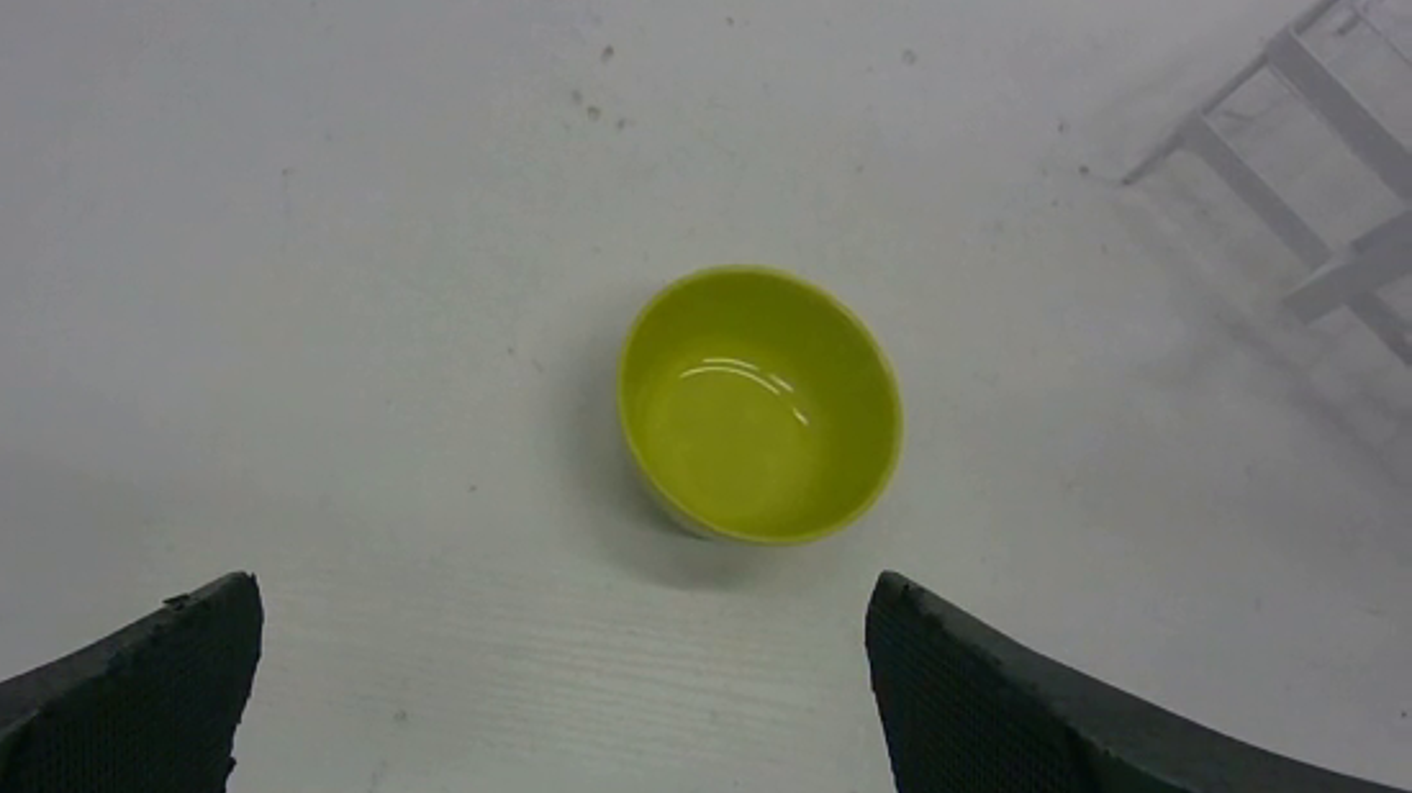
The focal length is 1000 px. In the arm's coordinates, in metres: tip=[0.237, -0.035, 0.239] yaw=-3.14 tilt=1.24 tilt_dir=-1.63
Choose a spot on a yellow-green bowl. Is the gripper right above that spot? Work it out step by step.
Yellow-green bowl: pixel (758, 391)
Spot straight below the gripper: (455, 788)
Gap right in the picture ~ 0.116 m
Gap up in the picture ~ 0.162 m
Picture right, in the arm's axes = (cos(yaw), sin(yaw)) = (cos(-3.14), sin(-3.14)) = (-1.000, -0.002)
Picture up, in the arm's axes = (-sin(yaw), cos(yaw)) = (0.002, -1.000)
Move = gap right * picture right + gap up * picture up = 0.116 * (-1.000, -0.002) + 0.162 * (0.002, -1.000) = (-0.116, -0.162) m
New position = tip + move = (0.237, -0.035) + (-0.116, -0.162) = (0.121, -0.197) m
Distance to move = sqrt((-0.116)**2 + (-0.162)**2) = 0.199 m
Lined up (within 0.02 m)? 0.199 >= 0.02, so no
